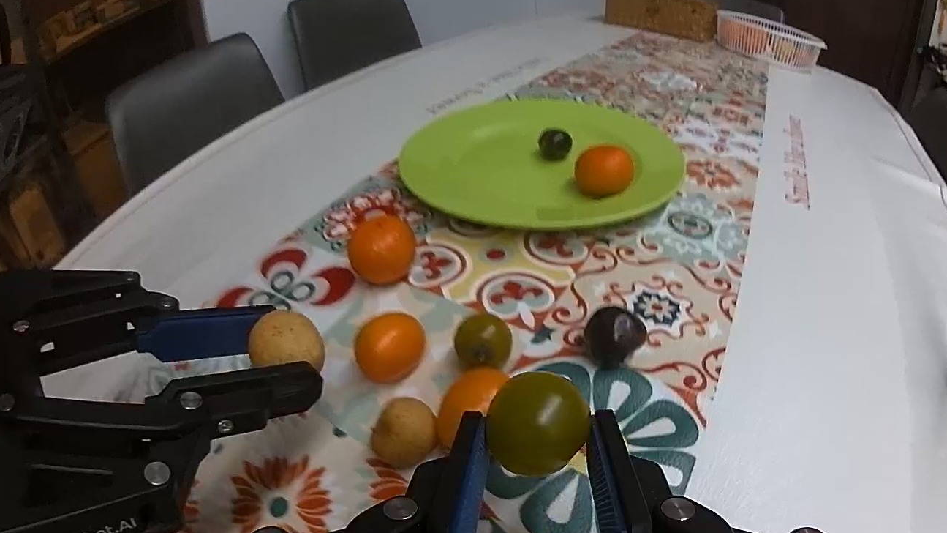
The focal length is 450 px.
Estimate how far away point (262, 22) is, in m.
0.777
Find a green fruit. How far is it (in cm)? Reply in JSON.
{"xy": [537, 419], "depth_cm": 10.8}
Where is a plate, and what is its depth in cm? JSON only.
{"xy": [476, 165], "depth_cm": 34.2}
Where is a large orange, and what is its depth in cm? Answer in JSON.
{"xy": [476, 386], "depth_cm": 16.7}
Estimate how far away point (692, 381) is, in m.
0.204
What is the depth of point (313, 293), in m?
0.244
